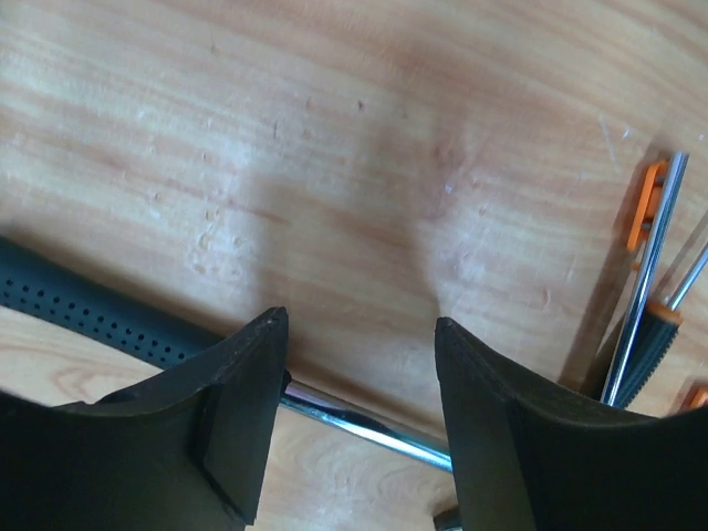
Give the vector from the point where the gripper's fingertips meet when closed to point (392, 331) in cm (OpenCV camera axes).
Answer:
(1.2, 0.3, 0.4)

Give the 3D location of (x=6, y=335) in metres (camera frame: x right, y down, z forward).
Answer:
(-0.122, 0.023, 0.147)

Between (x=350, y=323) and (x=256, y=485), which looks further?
(x=350, y=323)

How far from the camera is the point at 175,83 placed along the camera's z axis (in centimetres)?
12.6

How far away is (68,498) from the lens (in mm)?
46

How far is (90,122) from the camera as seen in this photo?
0.420 ft

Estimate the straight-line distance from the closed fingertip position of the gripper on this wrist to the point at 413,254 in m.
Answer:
0.03

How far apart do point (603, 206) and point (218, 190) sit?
0.13 metres

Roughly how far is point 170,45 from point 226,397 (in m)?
0.10

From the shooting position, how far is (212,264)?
14.3 cm

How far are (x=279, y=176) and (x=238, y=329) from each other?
55 millimetres

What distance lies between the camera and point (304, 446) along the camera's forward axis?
16.6 centimetres

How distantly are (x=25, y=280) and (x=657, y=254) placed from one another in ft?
0.66

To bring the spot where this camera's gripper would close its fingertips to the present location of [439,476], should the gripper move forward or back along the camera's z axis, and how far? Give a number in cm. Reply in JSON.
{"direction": "forward", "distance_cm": 2.4}

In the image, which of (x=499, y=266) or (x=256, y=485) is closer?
(x=256, y=485)

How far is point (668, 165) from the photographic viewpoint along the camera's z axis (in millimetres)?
132

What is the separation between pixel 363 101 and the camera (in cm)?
13.0

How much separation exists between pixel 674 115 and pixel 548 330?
8.0 centimetres

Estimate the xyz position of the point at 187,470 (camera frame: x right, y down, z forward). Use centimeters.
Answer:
(-2.8, 3.2, 6.8)

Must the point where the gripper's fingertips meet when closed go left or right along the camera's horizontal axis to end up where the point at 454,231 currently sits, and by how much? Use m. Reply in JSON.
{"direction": "right", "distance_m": 0.032}

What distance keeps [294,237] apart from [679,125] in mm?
129

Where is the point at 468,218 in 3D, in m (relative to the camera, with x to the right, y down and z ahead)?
(0.035, -0.017, 0.142)

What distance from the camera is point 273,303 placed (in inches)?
5.84

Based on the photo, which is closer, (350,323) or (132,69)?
(132,69)

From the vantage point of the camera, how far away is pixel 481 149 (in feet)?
0.45
